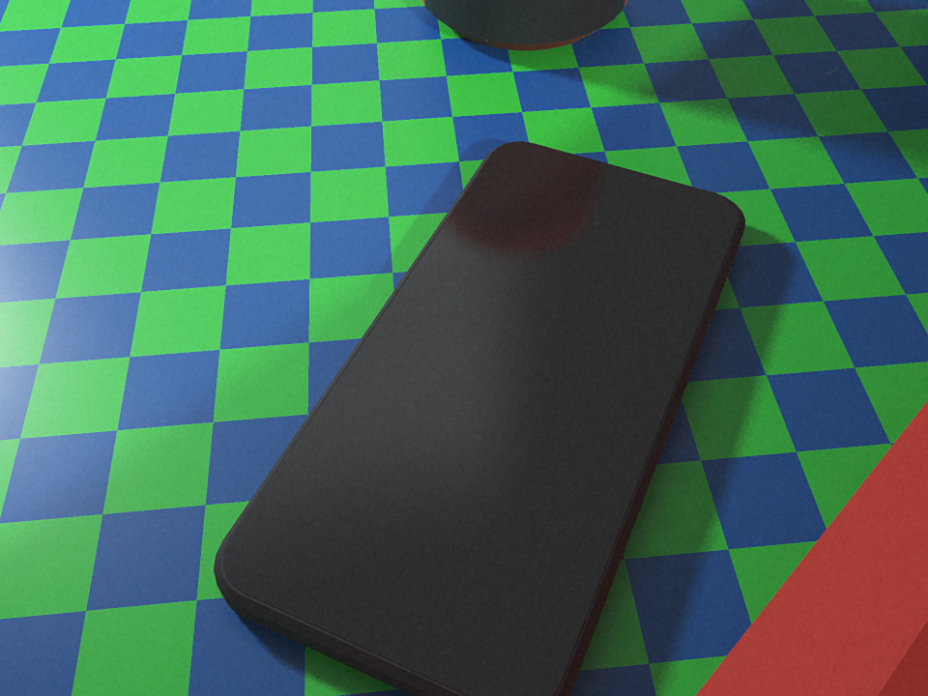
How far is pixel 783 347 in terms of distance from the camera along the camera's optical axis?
207 mm

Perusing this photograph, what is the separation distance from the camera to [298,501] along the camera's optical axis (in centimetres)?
17.4

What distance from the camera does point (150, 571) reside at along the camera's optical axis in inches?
6.83

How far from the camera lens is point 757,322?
0.212 meters

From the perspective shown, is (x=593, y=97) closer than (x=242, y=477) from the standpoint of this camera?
No

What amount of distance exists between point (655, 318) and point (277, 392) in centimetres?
8.5

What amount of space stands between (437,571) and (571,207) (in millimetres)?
102

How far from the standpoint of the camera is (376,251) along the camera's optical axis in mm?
228

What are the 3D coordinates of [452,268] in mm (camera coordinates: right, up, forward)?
(-3, 19, 213)

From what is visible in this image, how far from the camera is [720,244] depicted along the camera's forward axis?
21.7 centimetres

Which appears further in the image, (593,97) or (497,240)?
(593,97)

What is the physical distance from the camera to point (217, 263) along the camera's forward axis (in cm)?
22.6

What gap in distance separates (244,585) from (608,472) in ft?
0.233

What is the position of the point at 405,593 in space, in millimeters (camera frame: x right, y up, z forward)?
(-10, -43, 162)

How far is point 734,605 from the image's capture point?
168 millimetres

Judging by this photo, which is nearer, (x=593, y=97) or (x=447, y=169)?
(x=447, y=169)

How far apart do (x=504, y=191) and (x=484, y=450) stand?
0.254 feet

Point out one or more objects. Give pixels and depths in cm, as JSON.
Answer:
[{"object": "phone", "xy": [491, 432], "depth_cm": 18.3}]
